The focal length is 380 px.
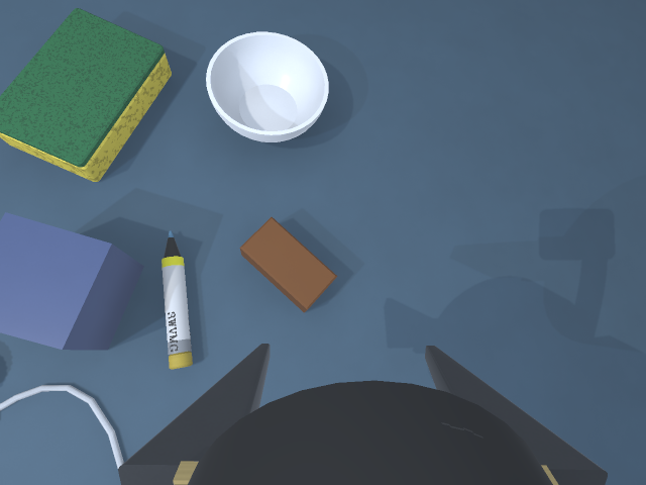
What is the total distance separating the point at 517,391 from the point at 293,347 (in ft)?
0.56

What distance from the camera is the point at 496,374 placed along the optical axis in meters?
0.28

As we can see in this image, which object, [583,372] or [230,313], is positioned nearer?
[230,313]

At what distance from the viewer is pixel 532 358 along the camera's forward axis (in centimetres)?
29.0

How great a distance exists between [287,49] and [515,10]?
0.26m

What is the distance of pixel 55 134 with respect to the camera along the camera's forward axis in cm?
25.2

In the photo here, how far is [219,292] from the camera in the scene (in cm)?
26.9

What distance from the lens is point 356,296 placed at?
0.928 feet

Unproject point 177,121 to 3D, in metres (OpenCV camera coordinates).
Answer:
(-0.116, -0.096, 0.301)

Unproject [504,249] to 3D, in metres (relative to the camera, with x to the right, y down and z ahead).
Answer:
(0.150, 0.005, 0.312)

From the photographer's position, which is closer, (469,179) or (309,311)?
(309,311)

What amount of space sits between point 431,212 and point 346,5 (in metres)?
0.22

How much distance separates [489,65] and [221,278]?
1.048 ft

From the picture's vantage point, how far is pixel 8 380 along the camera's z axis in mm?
236

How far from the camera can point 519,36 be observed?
38.0 centimetres

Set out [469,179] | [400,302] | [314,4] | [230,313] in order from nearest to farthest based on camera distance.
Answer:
[230,313] < [400,302] < [469,179] < [314,4]

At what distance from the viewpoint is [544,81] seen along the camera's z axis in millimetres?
369

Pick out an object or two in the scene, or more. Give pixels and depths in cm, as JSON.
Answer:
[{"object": "sponge", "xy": [83, 94], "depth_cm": 26.3}, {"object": "bowl", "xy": [266, 86], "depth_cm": 31.7}, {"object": "block", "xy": [288, 264], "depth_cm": 25.7}, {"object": "marker", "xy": [176, 306], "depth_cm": 24.9}]
